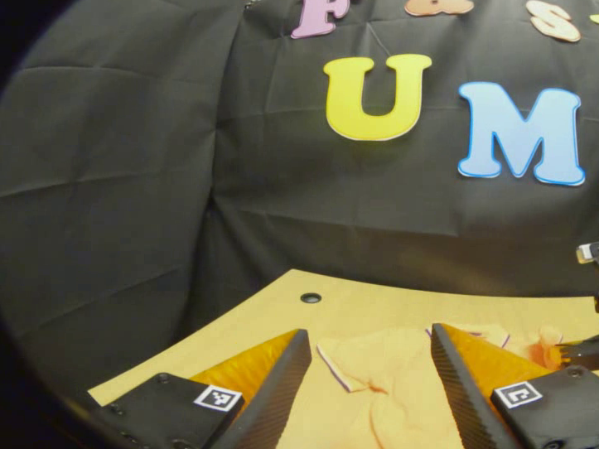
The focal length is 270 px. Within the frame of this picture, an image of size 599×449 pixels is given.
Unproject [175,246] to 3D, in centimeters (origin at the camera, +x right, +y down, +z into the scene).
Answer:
(-51.1, 10.3, 99.1)

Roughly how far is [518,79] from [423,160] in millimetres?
436

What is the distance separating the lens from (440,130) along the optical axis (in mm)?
631

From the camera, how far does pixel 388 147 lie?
2.346 feet

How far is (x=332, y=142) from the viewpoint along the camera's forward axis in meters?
0.80

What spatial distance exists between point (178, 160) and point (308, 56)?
0.67 metres

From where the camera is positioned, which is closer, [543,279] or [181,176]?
[543,279]

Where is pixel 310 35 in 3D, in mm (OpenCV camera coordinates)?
(-21, -830, 793)

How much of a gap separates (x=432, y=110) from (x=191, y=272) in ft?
3.71

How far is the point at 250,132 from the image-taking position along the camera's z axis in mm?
968

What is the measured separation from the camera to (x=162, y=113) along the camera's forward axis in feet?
2.80

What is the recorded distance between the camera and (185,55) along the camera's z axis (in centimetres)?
83.3

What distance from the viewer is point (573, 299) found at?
1.423ft

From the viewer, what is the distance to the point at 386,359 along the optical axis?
42.7 centimetres

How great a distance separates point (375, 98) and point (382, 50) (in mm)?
217

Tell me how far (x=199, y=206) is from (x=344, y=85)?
0.78 meters

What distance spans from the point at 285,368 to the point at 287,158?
0.86m

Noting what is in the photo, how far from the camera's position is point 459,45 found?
52.3 centimetres

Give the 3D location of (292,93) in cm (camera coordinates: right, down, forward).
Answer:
(-5.5, -53.6, 86.2)
